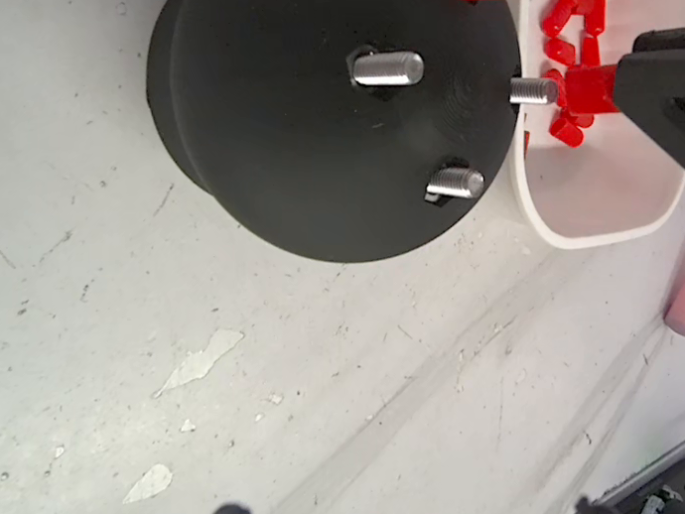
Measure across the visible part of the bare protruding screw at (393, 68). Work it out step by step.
Real size: about 1.9 cm
Edges: (350, 68), (423, 68)
Size in pixels = 423 - 350 = 73 px
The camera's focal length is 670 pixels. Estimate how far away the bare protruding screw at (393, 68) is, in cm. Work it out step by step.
Distance = focal length * real size / size in pixels = 670 * 1.9 / 73 = 17.4 cm
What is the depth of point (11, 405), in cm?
22.6
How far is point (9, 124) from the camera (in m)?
0.220
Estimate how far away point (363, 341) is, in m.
0.327
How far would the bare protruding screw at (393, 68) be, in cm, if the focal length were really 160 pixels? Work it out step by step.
Distance = focal length * real size / size in pixels = 160 * 1.9 / 73 = 4.2 cm
